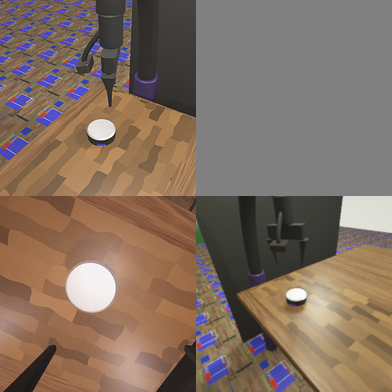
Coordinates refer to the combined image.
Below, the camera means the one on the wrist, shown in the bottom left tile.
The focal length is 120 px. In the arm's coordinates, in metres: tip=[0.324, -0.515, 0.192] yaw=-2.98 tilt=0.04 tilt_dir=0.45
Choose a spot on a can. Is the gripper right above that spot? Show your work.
Can: pixel (91, 286)
Spot straight below the gripper: (114, 300)
Error right in the picture ≈ -0.037 m
Error up in the picture ≈ 0.033 m
Picture right, in the arm's axes = (cos(yaw), sin(yaw)) = (cos(-2.98), sin(-2.98)) = (-0.987, -0.161)
Picture up, in the arm's axes = (-sin(yaw), cos(yaw)) = (0.161, -0.987)
Move = error right · picture right + error up · picture up = -0.037 · (-0.987, -0.161) + 0.033 · (0.161, -0.987) = (0.042, -0.027) m
Goal = tip + move = (0.324, -0.515) + (0.042, -0.027) = (0.366, -0.542) m
Length of the move = √(0.042² + (-0.027)²) = 0.050 m
Lined up (within 0.02 m)? 0.050 ≥ 0.02, so no
